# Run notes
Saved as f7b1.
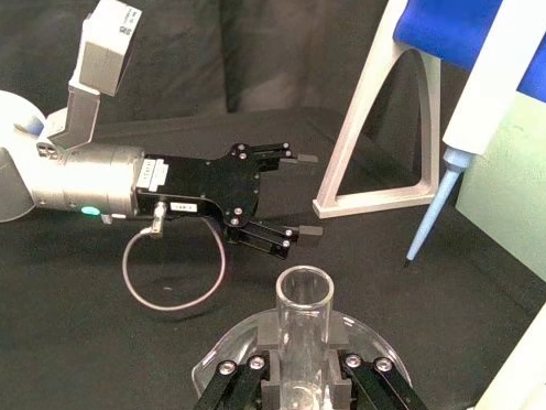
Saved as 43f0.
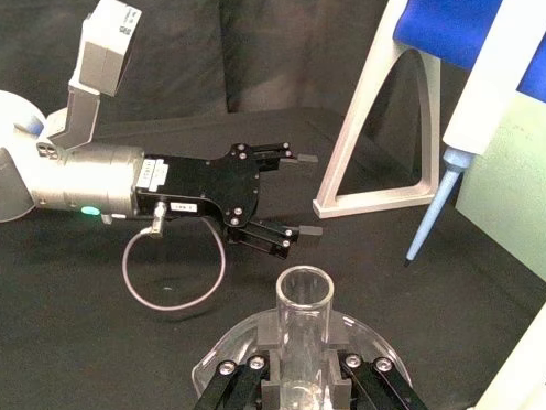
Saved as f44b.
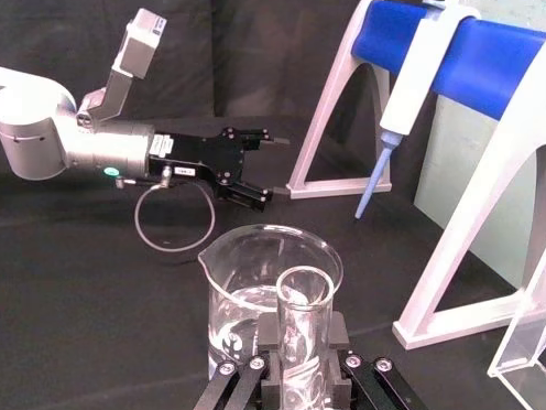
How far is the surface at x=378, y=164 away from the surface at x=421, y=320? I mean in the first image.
28.0 centimetres.
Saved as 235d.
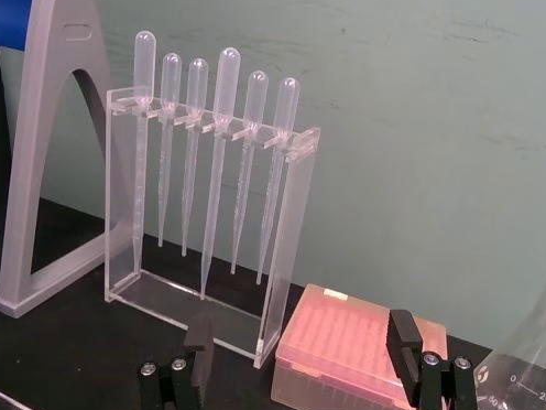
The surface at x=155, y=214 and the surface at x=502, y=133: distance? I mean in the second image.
69.9 centimetres.
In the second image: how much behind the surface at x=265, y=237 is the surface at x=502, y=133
45.4 centimetres.
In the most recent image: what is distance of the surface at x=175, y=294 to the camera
40.0 centimetres.
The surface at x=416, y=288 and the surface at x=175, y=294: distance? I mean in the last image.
48.0 centimetres.
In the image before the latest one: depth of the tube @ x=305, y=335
13.8 centimetres.
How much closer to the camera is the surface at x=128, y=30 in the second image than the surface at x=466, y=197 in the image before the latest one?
10.6 centimetres.
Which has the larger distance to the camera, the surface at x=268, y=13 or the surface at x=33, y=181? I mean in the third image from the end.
The surface at x=268, y=13.
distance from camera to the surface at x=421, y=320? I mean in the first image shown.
39.0 centimetres.
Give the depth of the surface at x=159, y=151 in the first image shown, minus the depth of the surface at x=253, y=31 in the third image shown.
-18.0 centimetres.
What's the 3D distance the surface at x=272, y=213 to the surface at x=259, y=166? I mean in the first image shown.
14.2 centimetres.
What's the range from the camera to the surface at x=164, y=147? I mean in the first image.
66.4 centimetres.
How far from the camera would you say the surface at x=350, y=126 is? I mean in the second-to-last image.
96.5 centimetres.
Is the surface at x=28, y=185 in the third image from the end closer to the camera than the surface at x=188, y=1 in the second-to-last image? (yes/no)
Yes.
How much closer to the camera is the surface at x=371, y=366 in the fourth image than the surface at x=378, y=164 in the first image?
32.9 centimetres.
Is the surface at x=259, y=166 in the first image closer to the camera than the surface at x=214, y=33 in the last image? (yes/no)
Yes.
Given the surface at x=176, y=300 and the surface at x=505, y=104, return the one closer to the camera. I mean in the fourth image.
The surface at x=176, y=300.
